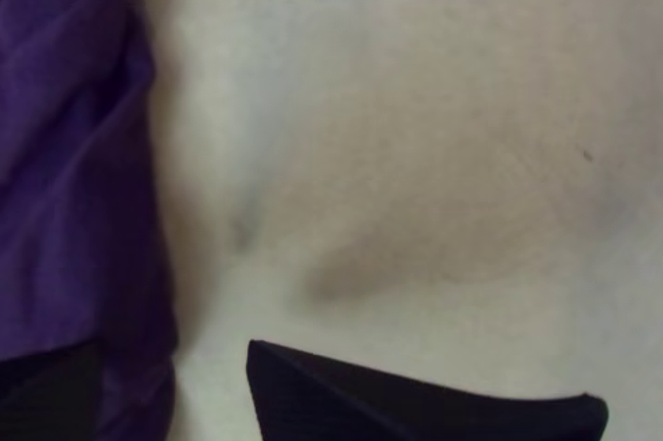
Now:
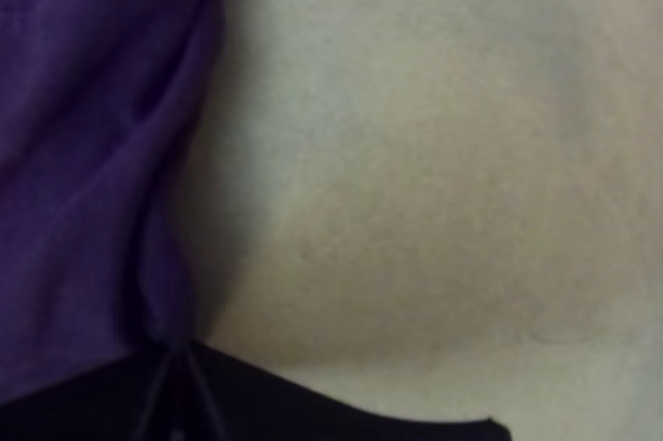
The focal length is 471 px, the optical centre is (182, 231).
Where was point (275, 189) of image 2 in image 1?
[203, 175]
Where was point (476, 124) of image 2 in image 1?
[363, 101]
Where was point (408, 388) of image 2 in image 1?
[340, 330]
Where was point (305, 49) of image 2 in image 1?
[213, 61]
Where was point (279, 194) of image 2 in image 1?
[207, 179]
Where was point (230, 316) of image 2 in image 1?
[183, 282]
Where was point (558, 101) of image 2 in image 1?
[439, 70]
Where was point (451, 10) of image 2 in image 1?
[332, 8]
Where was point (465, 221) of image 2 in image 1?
[364, 183]
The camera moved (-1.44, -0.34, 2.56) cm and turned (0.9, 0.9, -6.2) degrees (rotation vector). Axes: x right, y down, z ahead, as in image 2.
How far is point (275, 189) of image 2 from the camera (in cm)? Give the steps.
In image 1: (203, 175)
Lens distortion: small
Without the rotation = (203, 175) rotated by (-0.9, -0.9, 6.2) degrees = (201, 185)
Parallax in x = 201 - 275 = -74 px
Pixels from centre = 201 - 182 = 19 px
Depth = (focal length * move right - pixels from centre * move ahead) / parallax = (471 * (-1.44) - 19 * 2.56) / (-74) = (-678.24 - 48.64) / (-74) = -726.88 / (-74) = 9.8 cm
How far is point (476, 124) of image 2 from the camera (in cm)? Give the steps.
In image 1: (363, 101)
Lens distortion: too large to triangulate
Estimated depth: about 8.0 cm
